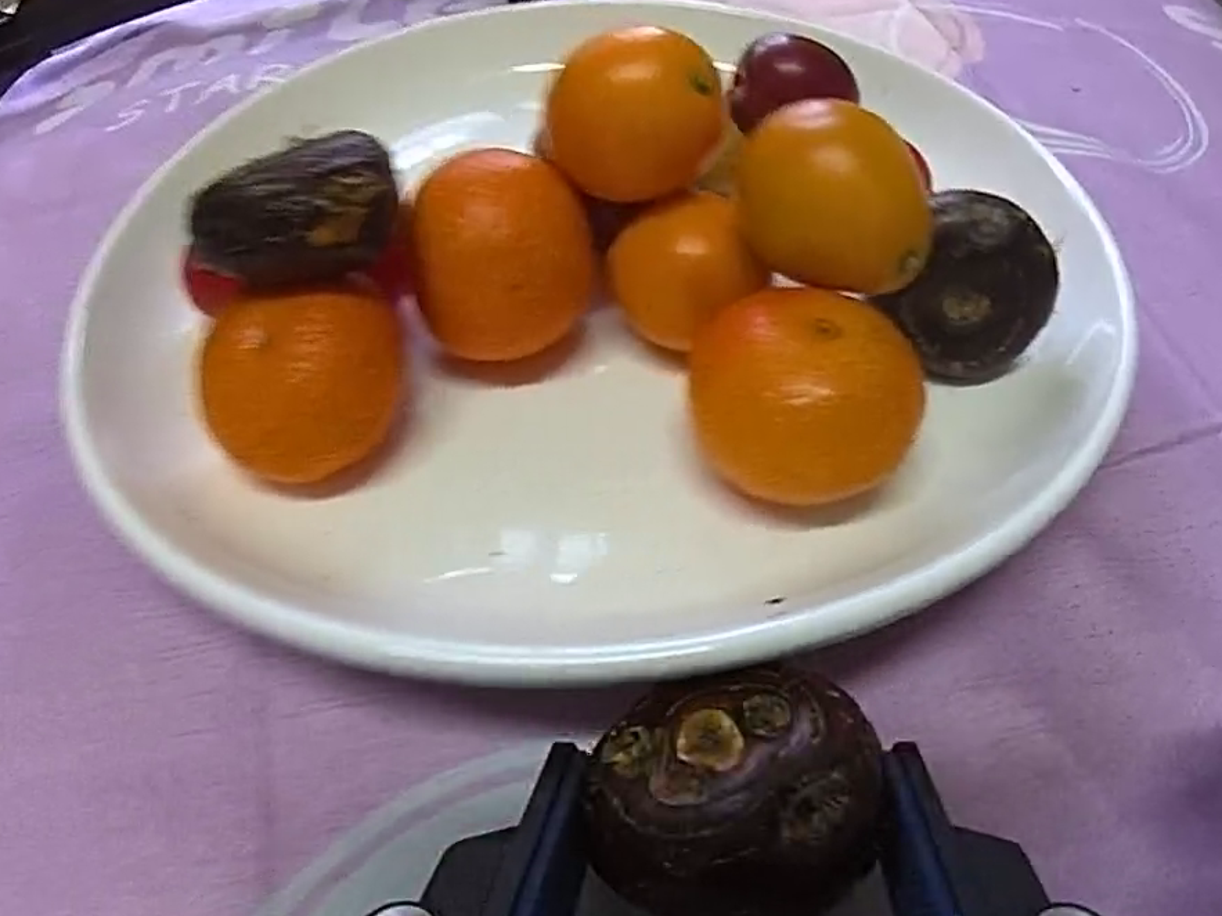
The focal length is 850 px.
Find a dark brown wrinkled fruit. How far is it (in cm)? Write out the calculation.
Location: (731, 793)
Edge pixels: (586, 801), (879, 801)
Span in pixels = 879 - 586 = 293 px
True span: about 3.9 cm
Distance = focal length * true span / span in pixels = 850 * 3.9 / 293 = 11.3 cm
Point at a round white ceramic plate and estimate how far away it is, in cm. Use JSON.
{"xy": [547, 530], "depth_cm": 15.8}
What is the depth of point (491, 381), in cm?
17.9
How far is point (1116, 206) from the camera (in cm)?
24.9
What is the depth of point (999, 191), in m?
0.217
